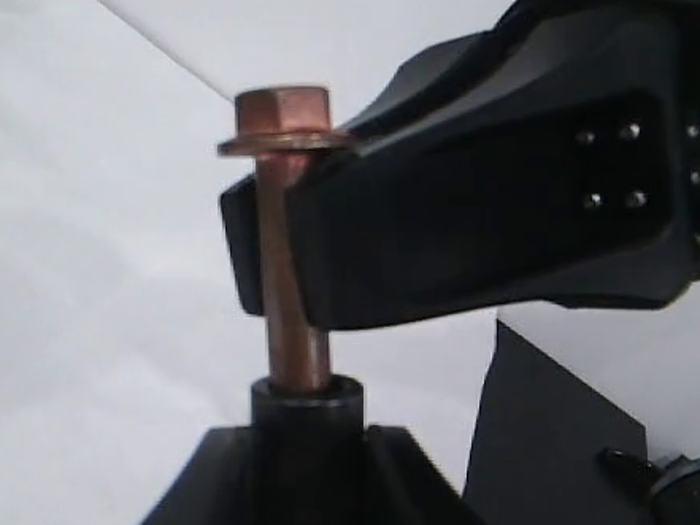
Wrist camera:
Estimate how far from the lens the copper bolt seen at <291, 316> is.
About 4.4 in.
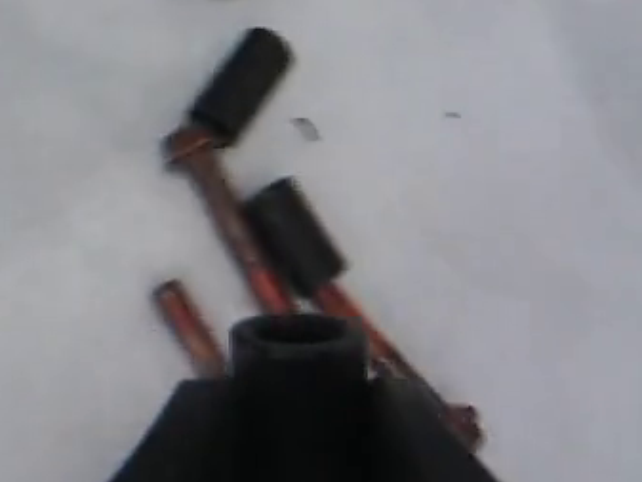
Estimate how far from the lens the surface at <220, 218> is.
About 10.8 in.
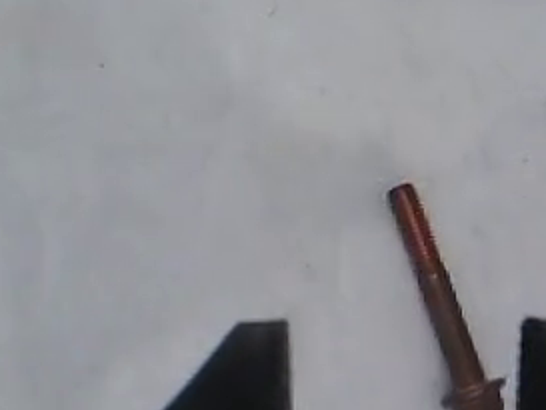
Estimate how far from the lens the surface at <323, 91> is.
About 11.6 in.
